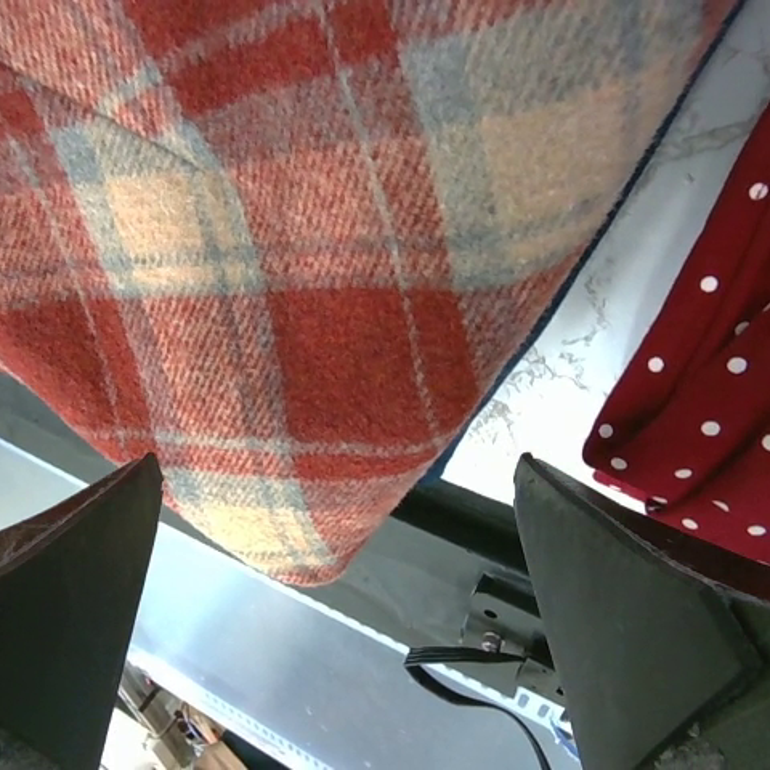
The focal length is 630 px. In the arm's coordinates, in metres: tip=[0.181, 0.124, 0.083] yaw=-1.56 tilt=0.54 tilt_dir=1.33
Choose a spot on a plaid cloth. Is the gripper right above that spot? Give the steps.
Plaid cloth: at (259, 233)
Going straight down, the gripper lands at: (349, 455)
Error right in the image ~ -0.026 m
Error up in the image ~ 0.049 m
Image right, in the arm's axes = (cos(yaw), sin(yaw)) = (cos(-1.56), sin(-1.56)) = (0.011, -1.000)
Image up, in the arm's axes = (-sin(yaw), cos(yaw)) = (1.000, 0.011)
Move = error right * image right + error up * image up = -0.026 * (0.011, -1.000) + 0.049 * (1.000, 0.011) = (0.049, 0.027) m
Goal = tip + move = (0.181, 0.124) + (0.049, 0.027) = (0.230, 0.151) m
Distance to move = sqrt(0.049**2 + 0.027**2) = 0.056 m
Lined up (within 0.02 m)? 0.056 >= 0.02, so no
